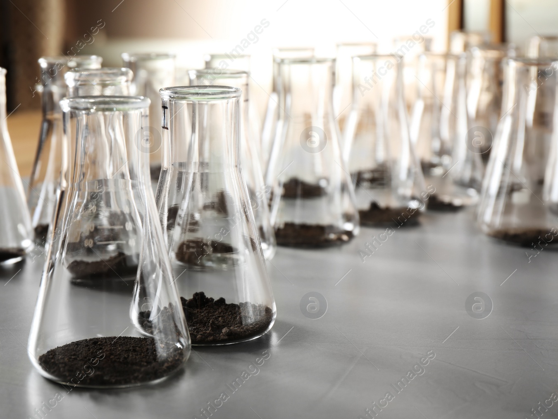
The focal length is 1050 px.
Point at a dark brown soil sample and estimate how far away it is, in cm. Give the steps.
Pixel: (112, 361)
Edge pixels: (41, 364), (183, 359)
Size in pixels = sqrt((183 - 41)^2 + (364 - 359)^2) = 142 px
Actual size ≈ 6.9 cm
Depth = focal length * actual size / size in pixels = 1050 * 6.9 / 142 = 51.0 cm
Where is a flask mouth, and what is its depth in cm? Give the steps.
Pixel: (105, 103)
Edge pixels: (60, 104), (150, 102)
Size in pixels = sqrt((150 - 60)^2 + (104 - 102)^2) = 90 px
Actual size ≈ 4.3 cm
Depth = focal length * actual size / size in pixels = 1050 * 4.3 / 90 = 50.2 cm
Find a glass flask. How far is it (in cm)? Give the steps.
Pixel: (105, 259)
Edge pixels: (107, 96), (109, 386)
Size in pixels = sqrt((109 - 107)^2 + (386 - 96)^2) = 290 px
Actual size ≈ 14.4 cm
Depth = focal length * actual size / size in pixels = 1050 * 14.4 / 290 = 52.1 cm
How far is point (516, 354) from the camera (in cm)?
54.3
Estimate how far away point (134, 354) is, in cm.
51.2
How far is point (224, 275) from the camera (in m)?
0.561
